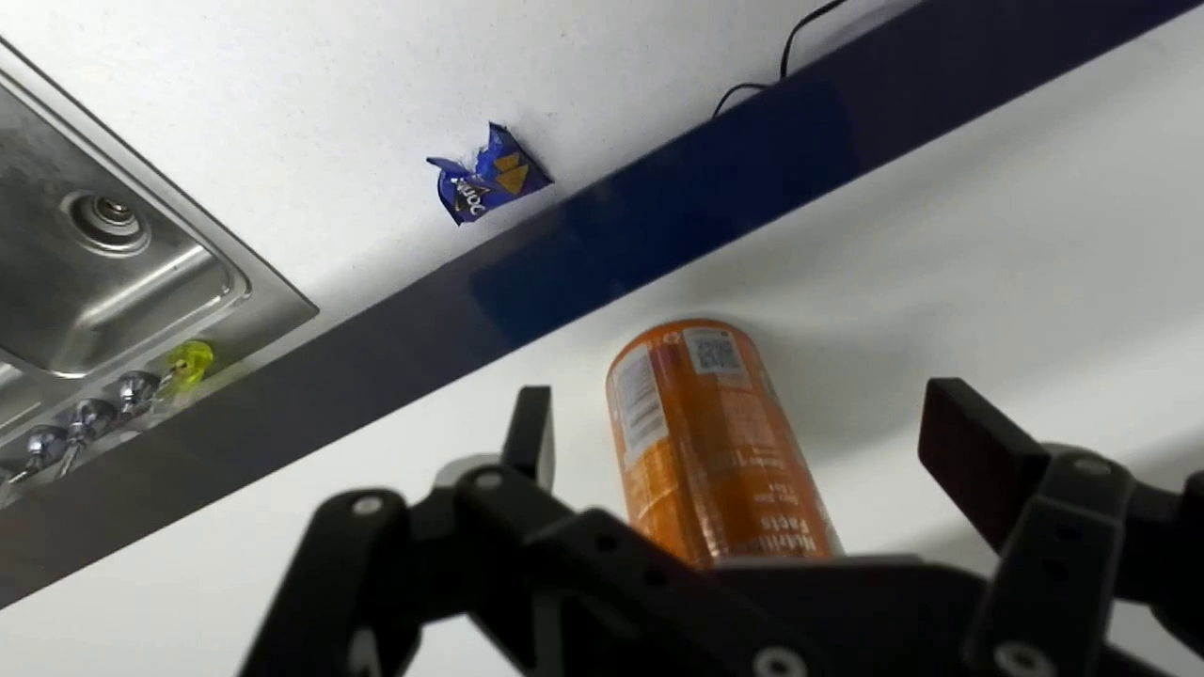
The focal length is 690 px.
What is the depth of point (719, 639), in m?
0.073
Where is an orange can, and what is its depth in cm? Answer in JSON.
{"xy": [720, 492], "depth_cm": 17.8}
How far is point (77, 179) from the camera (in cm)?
86.7
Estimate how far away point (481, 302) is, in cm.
25.5
